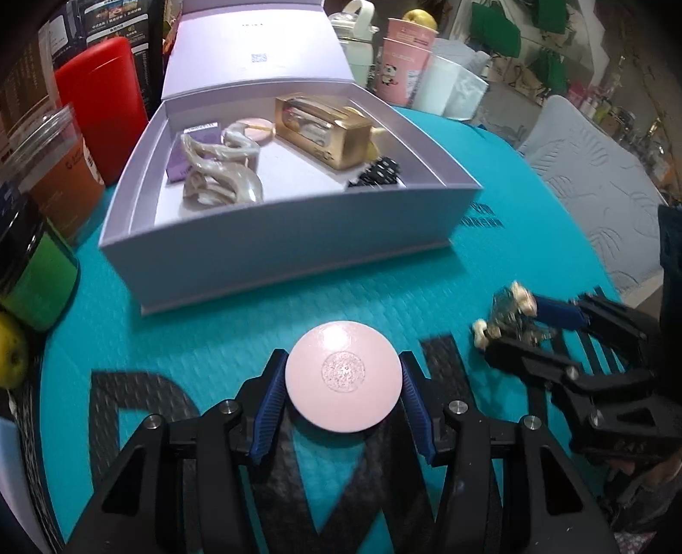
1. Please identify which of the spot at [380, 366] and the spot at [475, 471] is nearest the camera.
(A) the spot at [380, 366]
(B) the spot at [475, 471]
(B)
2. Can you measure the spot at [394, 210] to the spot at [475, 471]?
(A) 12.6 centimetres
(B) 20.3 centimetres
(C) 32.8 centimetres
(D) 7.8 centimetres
(A)
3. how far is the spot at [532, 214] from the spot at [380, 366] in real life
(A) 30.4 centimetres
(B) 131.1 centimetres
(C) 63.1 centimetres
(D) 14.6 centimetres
(A)
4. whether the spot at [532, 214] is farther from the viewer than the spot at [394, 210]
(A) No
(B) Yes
(B)
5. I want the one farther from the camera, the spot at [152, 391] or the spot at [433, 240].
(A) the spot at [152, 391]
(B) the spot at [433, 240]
(B)
